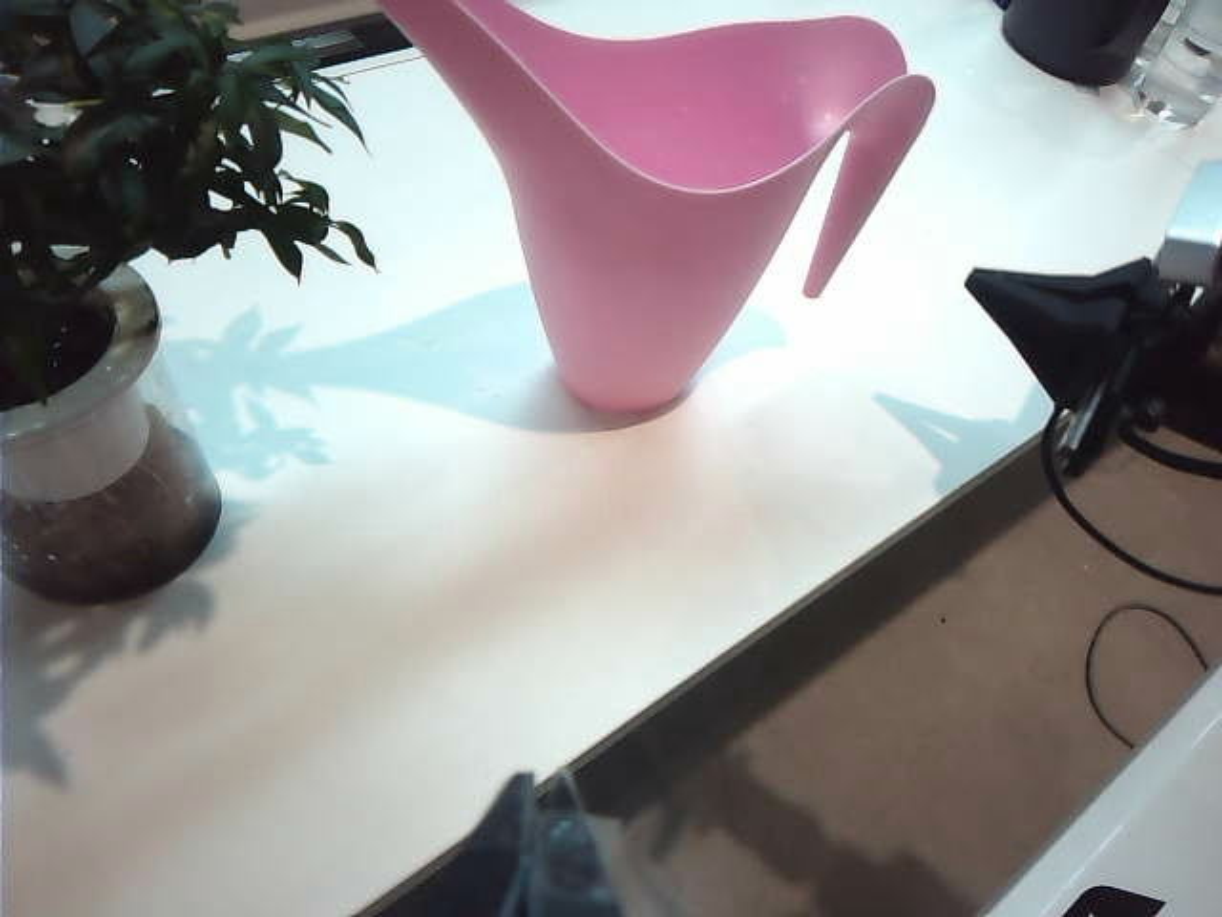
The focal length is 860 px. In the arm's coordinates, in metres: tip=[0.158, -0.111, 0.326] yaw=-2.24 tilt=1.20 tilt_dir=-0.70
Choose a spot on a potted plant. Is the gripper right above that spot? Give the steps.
Potted plant: pixel (146, 123)
Where the gripper would land: below the image
Offset right in the image ≈ -0.115 m
Offset up in the image ≈ 0.176 m
Image right, in the arm's axes = (cos(yaw), sin(yaw)) = (cos(-2.24), sin(-2.24)) = (-0.620, -0.784)
Image up, in the arm's axes = (-sin(yaw), cos(yaw)) = (0.784, -0.620)
Move = offset right × image right + offset up × image up = -0.115 × (-0.620, -0.784) + 0.176 × (0.784, -0.620) = (0.209, -0.019) m
Target = tip + move = (0.158, -0.111) + (0.209, -0.019) = (0.367, -0.130) m
Distance to move = √(0.209² + (-0.019)²) = 0.210 m
Lined up (within 0.02 m)? 0.210 ≥ 0.02, so no
